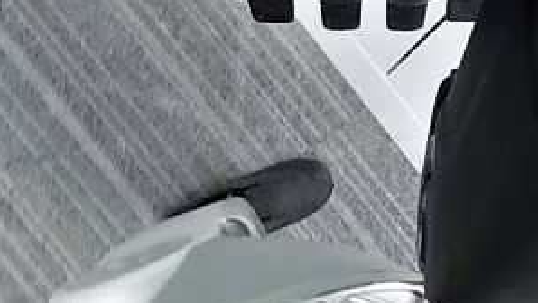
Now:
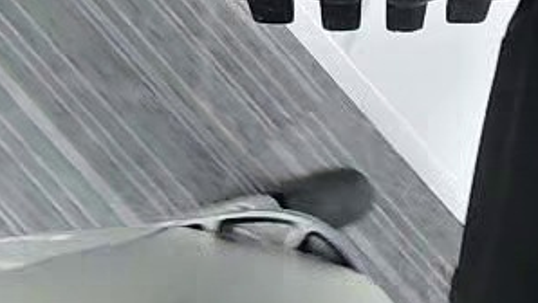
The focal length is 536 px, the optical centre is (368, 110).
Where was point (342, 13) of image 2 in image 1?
on the gripper
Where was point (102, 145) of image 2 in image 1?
[131, 152]
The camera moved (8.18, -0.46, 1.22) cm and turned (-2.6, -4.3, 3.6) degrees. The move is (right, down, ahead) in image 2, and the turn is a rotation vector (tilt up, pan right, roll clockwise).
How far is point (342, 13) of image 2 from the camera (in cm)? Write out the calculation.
Same point in image 1: it moves with the camera, so can't triangulate
Estimated depth ≈ 13.1 cm
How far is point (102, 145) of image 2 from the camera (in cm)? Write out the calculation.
Same point in image 1: (131, 152)
Lens distortion: small
With the camera's turn undone = (131, 152) rotated by (2.6, 4.3, -3.6) degrees = (180, 140)
Disparity in x = 180 - 102 = 78 px
Pixels from centre = 180 - 368 = -188 px
Depth = (focal length · move right - pixels from centre · move ahead) / disparity = (536 · 8.18 - (-188) · 1.22) / 78 = (4384.48 - (-229.36)) / 78 = 4613.84 / 78 = 59.2 cm
